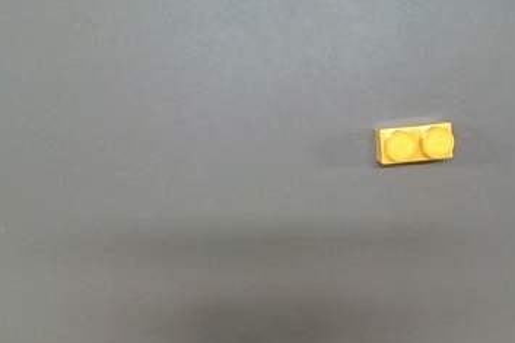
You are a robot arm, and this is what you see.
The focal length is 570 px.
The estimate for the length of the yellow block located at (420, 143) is 6.3 cm.
